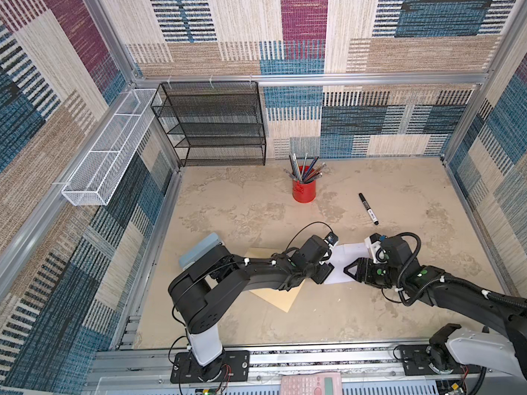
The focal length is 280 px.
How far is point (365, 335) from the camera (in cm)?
79.8
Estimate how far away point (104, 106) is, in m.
0.82
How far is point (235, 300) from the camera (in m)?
0.49
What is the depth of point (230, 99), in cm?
103.8
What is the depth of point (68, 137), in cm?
69.1
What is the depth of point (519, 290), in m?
0.87
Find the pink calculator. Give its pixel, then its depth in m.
(308, 388), 0.707 m
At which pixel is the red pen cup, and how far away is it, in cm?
(303, 191), 103.6 cm
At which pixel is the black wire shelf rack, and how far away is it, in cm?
(206, 123), 110.5 cm
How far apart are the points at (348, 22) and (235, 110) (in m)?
0.50
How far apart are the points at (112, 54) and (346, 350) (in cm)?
110.6
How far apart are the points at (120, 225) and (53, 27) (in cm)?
53.8
